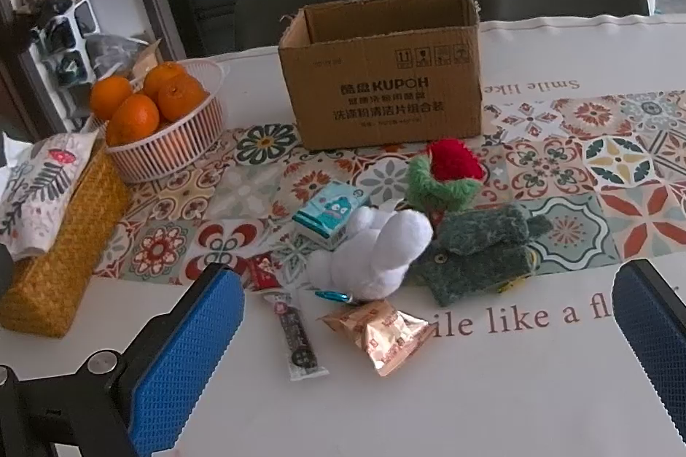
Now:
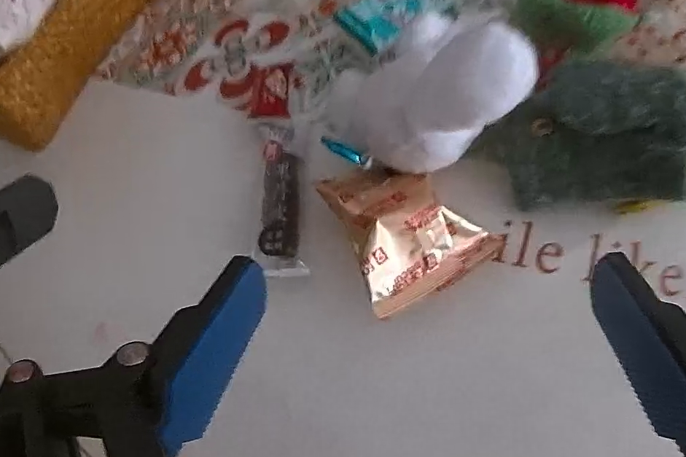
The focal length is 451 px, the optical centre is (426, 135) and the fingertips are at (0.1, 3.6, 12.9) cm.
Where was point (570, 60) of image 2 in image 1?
[448, 216]
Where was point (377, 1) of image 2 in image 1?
[318, 203]
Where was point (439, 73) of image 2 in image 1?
[384, 241]
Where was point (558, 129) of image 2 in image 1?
[449, 257]
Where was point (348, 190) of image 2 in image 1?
[343, 316]
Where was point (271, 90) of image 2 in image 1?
[265, 271]
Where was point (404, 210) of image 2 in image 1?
[379, 317]
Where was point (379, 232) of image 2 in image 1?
[370, 331]
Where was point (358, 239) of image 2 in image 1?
[358, 338]
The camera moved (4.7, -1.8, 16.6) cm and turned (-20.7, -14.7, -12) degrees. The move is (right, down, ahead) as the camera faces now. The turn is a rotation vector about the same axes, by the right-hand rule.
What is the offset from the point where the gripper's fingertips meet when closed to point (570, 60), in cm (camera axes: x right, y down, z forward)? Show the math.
Match in image 1: (448, 216)
Lens distortion: small
Without the rotation = (448, 216) rotated by (20.7, 14.7, 12) degrees = (568, 67)
Disparity in y = 67 - 60 = 7 px, too small to triangulate
Estimated depth: about 23.8 cm
Right of the camera: about 8.0 cm
Down from the camera: about -4.2 cm
Offset = (right, down, depth) - fingertips = (8.0, -4.2, 23.8) - (0.1, 3.6, 12.9) = (7.9, -7.8, 10.9) cm
Is that point where the fingertips would close? no
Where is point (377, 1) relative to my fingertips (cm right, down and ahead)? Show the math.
Match in image 1: (318, 203)
Lens distortion: small
Without the rotation = (318, 203) rotated by (20.7, 14.7, 12) degrees = (441, 27)
Disparity in x = 441 - 377 = 64 px
Pixels from centre = 441 - 426 = 15 px
Depth = (focal length * move right - pixels from centre * move ahead) / disparity = (451 * 4.7 - 15 * 16.6) / 64 = (2119.7 - 249) / 64 = 1870.7 / 64 = 29.2 cm
Right of the camera: about -3.3 cm
Down from the camera: about -9.0 cm
Offset = (right, down, depth) - fingertips = (-3.3, -9.0, 29.2) - (0.1, 3.6, 12.9) = (-3.4, -12.6, 16.3) cm
Is that point where the fingertips would close? no
